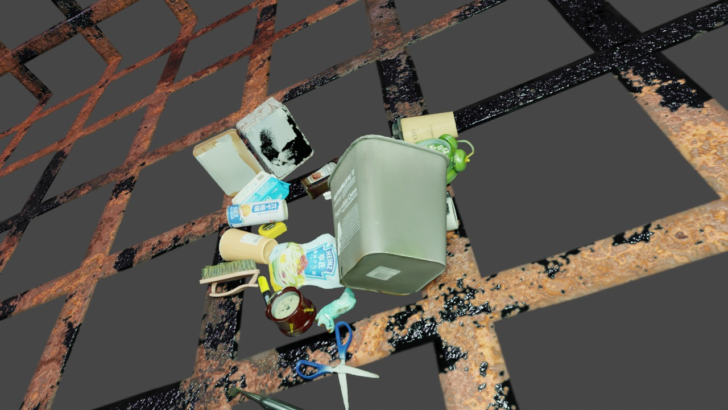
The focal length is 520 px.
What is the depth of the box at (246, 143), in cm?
136.8
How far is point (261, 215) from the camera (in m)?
1.198
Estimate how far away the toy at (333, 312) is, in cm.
97.9
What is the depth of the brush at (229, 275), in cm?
114.9
